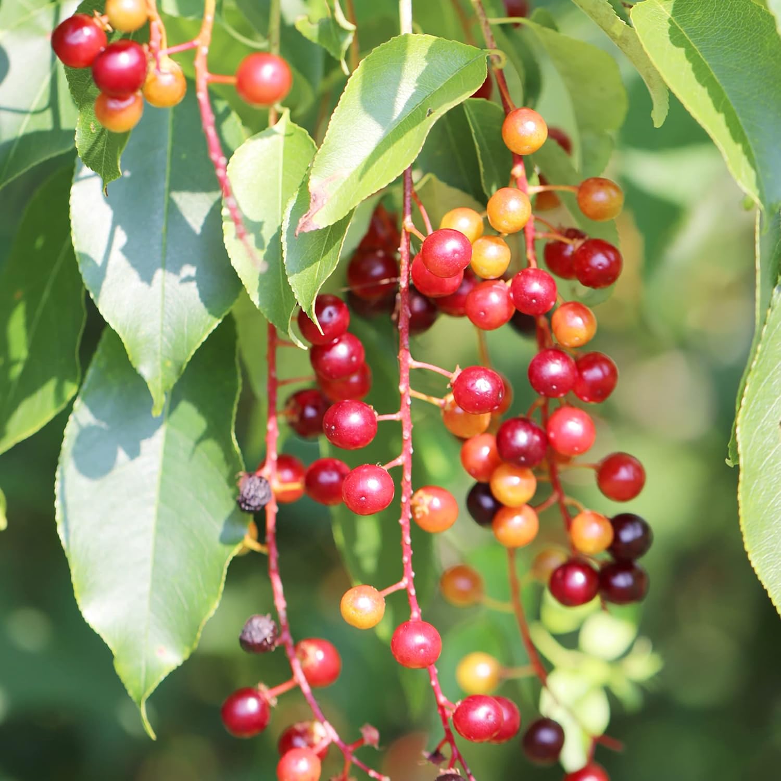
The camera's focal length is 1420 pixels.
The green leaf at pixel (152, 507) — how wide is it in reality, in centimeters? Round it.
3 cm, roughly.
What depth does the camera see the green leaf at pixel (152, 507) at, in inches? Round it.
The green leaf at pixel (152, 507) sits about 9 in away.
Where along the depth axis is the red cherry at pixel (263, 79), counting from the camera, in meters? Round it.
The red cherry at pixel (263, 79) sits about 0.19 m away.
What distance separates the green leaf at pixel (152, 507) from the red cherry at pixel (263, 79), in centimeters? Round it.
Around 7 cm.
